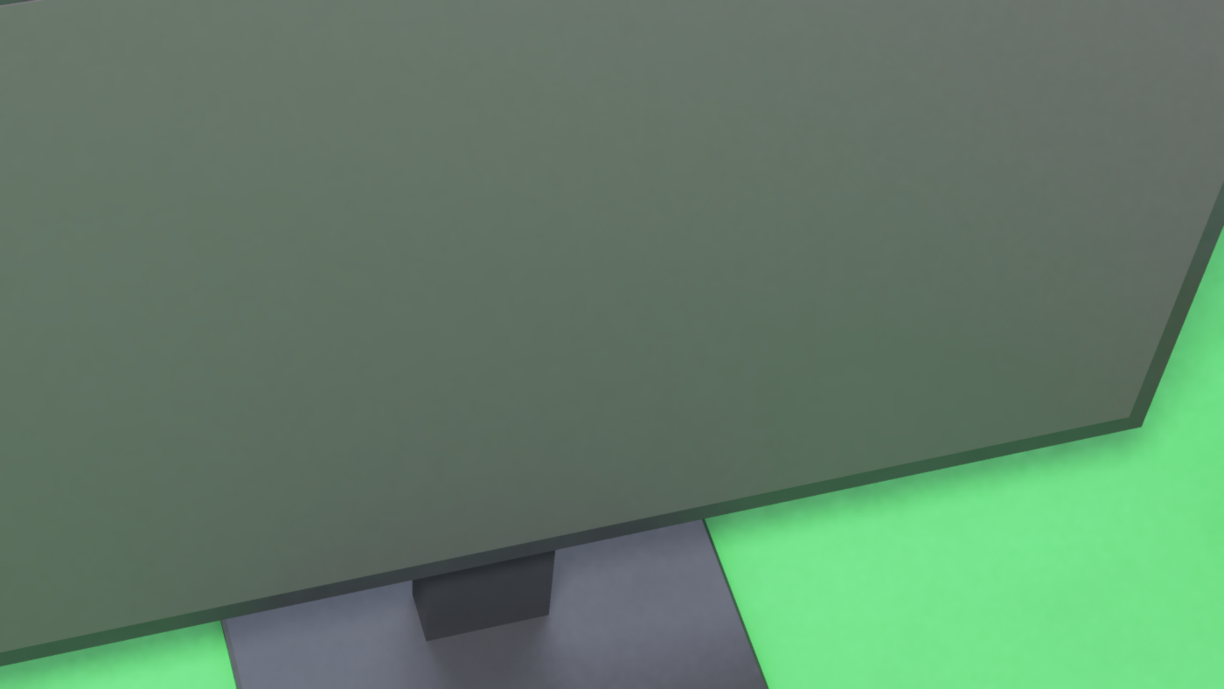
Operator: I want to know how far pixel (313, 663) is from the camera. [m]
Robot: 1.063
Operator: Along the viewing direction, how far away is pixel (235, 649)? [m]
Robot: 1.064
Operator: What distance separates pixel (180, 532) from the camera? [m]
Robot: 0.939
Operator: What's the range from the camera to pixel (1192, 158)? [m]
Robot: 0.940
Operator: distance from camera to pixel (678, 609)? [m]
Robot: 1.092
Operator: How far off is pixel (623, 275) from whoever took this picture? [m]
Robot: 0.894
Operator: In this image, is pixel (395, 560) over 0.4 m away from the camera?
Robot: yes
